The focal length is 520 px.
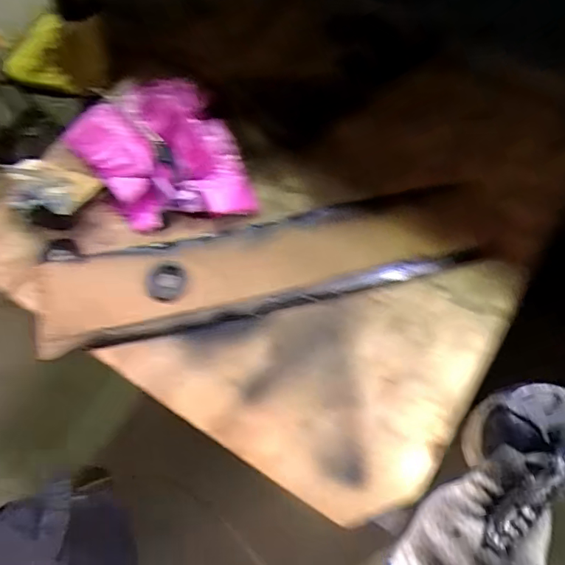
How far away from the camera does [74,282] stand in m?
1.12

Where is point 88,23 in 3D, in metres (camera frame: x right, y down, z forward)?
(-0.652, -0.870, 1.760)

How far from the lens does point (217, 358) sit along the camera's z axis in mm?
1052

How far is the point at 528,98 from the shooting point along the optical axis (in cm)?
137.1

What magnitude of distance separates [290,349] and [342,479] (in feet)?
0.87

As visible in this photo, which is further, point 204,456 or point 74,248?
point 204,456

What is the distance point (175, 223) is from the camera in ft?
3.93

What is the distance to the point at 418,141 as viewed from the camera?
4.716ft

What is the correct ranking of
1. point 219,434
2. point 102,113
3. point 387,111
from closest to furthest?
1. point 219,434
2. point 102,113
3. point 387,111

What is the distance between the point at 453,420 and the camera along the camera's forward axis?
977 millimetres

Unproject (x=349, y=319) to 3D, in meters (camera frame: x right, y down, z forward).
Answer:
(0.137, 0.075, 1.076)

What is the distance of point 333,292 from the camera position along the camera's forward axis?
3.677 ft

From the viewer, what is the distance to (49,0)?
2.39 metres

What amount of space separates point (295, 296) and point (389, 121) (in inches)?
24.81

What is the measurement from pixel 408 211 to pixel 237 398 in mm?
572

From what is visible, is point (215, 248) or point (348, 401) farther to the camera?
point (215, 248)

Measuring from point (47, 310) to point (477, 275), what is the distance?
911 mm

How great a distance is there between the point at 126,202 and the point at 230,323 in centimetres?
39.9

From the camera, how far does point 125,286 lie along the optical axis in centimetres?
112.0

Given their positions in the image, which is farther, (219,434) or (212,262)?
(212,262)

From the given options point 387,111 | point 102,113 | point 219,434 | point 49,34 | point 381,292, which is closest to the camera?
point 219,434

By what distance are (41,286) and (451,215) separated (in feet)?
3.04

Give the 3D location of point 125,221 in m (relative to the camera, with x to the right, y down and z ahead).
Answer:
(-0.363, -0.140, 1.204)
